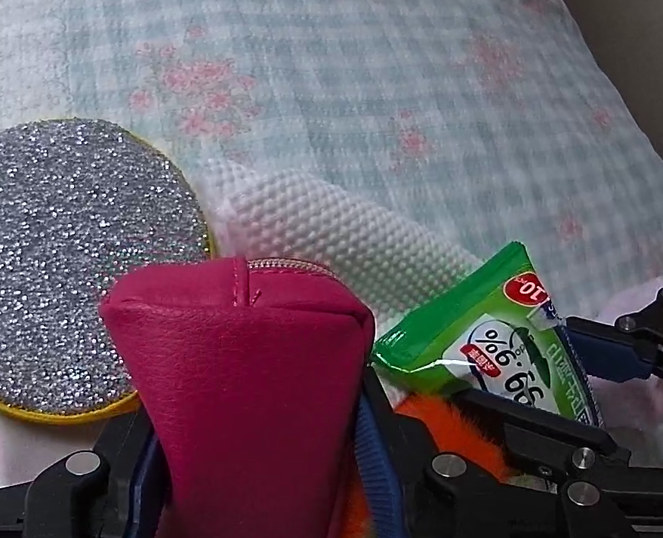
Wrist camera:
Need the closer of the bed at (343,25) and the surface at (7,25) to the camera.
The surface at (7,25) is the nearer one.
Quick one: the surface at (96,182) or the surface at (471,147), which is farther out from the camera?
It would be the surface at (471,147).
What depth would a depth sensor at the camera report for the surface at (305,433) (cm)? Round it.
The depth is 9 centimeters.
